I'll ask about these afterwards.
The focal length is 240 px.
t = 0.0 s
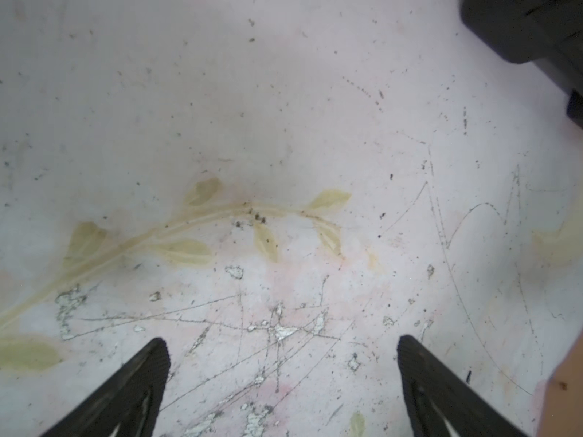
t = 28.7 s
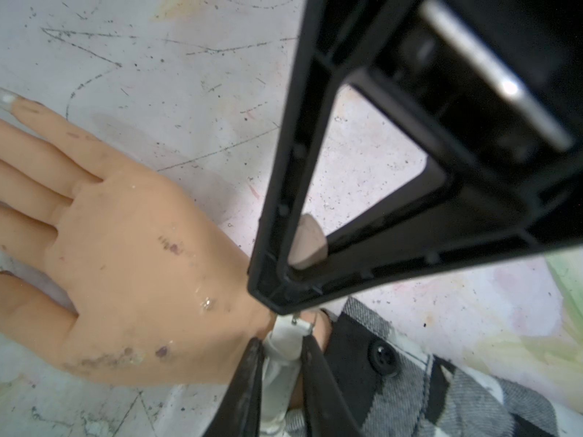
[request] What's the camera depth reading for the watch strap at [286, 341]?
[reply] 9.3 centimetres.
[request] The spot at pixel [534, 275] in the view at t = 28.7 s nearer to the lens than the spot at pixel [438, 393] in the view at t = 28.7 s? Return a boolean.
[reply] False
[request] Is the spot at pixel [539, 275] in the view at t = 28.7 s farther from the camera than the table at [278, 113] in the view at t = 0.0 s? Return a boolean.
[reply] True
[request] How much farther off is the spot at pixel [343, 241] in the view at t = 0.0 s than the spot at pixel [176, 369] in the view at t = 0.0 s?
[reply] 3.0 centimetres.
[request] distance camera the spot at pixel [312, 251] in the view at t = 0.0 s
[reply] 15.5 centimetres.
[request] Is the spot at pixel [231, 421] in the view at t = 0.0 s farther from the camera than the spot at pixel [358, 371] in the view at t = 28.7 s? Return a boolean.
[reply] True
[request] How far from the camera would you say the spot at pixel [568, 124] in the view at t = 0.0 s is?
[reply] 24.2 centimetres.
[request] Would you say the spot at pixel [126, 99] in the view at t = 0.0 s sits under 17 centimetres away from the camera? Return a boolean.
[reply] True
